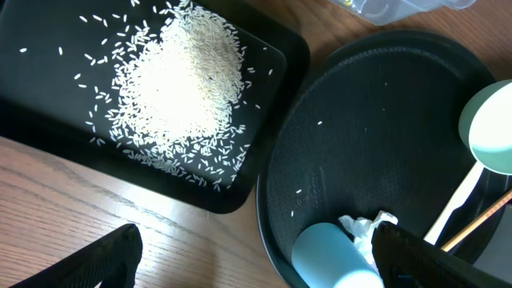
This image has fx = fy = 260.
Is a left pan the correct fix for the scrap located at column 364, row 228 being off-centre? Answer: no
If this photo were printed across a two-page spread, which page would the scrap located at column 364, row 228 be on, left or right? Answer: right
